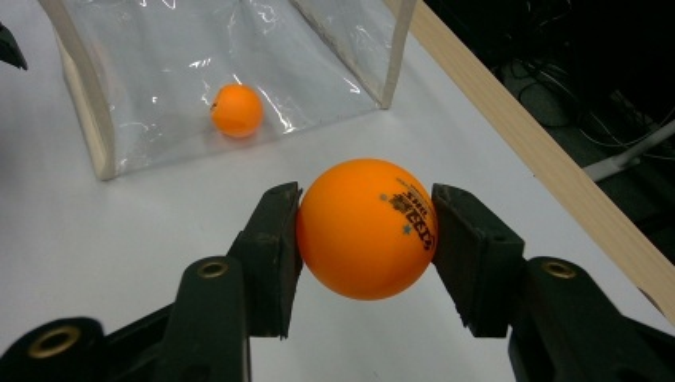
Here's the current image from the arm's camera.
[request] please estimate depth for the orange ball at pixel 366,229
I need it in cm. Return JSON.
[reply] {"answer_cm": 8.2}
[request] Of the spot at 306,285 and the spot at 647,266, is the latter farther from the camera? Return JSON.
[reply] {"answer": true}
[request] What's the camera's distance to the spot at 575,242, in cm? Return JSON.
[reply] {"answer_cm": 29.9}
[request] Distance from camera: which is greater, the spot at 27,253 or the spot at 62,54? Return JSON.
[reply] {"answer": "spot at 62,54"}
[request] Tell me if the spot at 34,81 is beyond 10 centimeters from the camera. Return JSON.
[reply] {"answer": true}
[request] What's the depth to the spot at 132,118, in cm? Return JSON.
[reply] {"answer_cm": 26.6}
